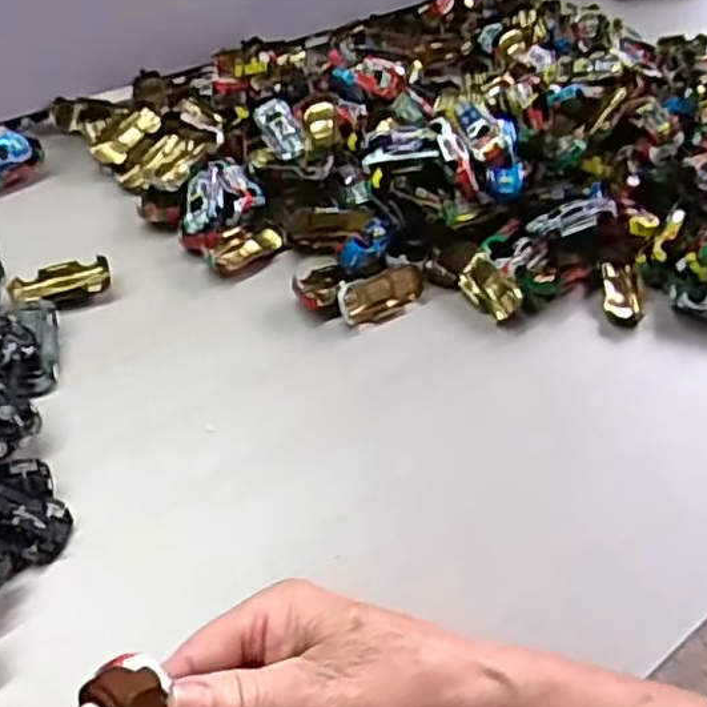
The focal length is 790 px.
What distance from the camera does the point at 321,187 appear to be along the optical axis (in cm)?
58.6

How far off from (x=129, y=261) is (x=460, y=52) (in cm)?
39.0

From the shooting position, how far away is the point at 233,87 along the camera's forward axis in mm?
634

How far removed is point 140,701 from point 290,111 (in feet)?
1.403

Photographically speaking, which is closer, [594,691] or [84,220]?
[594,691]

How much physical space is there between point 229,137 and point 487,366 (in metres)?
0.277

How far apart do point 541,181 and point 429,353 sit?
0.537ft

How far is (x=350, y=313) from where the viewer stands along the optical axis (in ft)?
1.713

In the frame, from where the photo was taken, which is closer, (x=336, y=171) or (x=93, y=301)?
(x=93, y=301)

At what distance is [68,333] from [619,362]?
369mm

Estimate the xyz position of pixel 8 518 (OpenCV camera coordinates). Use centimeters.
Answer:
(-17.1, 8.2, 39.4)

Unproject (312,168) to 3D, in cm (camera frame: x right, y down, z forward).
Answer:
(-2.9, -13.3, 56.3)

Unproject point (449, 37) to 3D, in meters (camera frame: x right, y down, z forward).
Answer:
(0.093, -0.306, 0.756)

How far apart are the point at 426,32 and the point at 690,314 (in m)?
0.400

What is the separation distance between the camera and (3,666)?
1.245ft

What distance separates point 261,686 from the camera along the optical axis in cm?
27.6

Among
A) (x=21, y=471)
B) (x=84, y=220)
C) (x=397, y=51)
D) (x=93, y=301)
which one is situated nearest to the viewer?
(x=21, y=471)

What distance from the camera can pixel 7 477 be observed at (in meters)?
0.408

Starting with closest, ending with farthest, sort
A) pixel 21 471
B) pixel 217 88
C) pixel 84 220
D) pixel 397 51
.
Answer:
pixel 21 471 → pixel 84 220 → pixel 217 88 → pixel 397 51

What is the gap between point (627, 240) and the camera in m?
0.567

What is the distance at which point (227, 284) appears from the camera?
1.782 ft

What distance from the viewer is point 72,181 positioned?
0.599 meters
